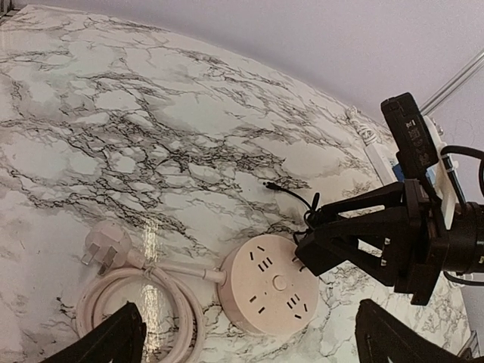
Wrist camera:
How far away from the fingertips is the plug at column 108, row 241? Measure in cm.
12.7

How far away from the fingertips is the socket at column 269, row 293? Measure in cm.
13.0

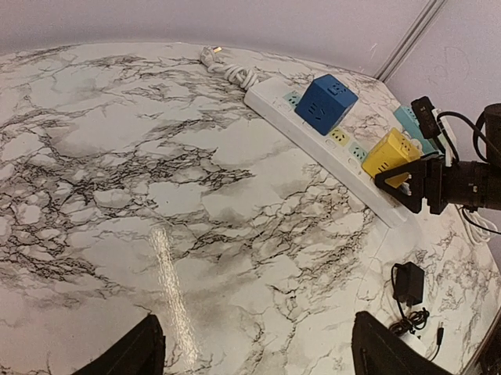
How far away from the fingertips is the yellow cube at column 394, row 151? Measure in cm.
29.9

